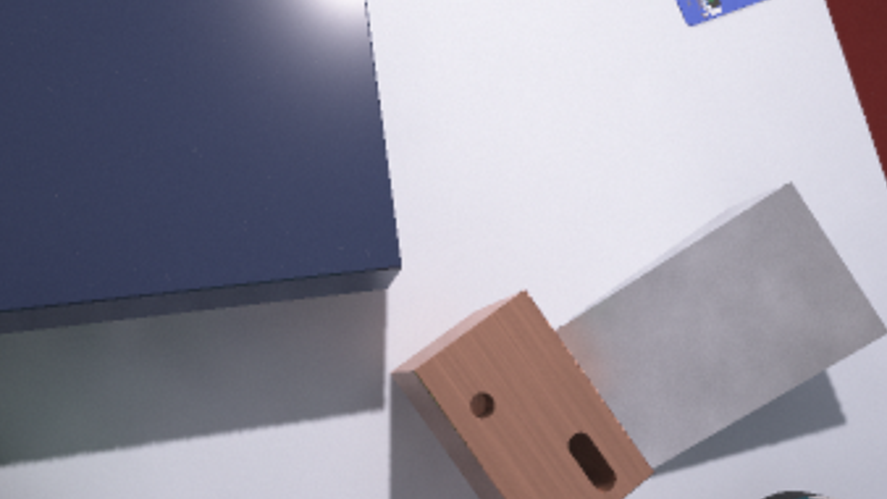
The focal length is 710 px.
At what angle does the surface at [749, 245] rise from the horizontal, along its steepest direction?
21°
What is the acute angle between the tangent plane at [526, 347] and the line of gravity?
90°
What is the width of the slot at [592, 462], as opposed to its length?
8 mm
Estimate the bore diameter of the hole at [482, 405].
8 mm
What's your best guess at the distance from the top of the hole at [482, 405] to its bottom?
12 mm
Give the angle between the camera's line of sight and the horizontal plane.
76°
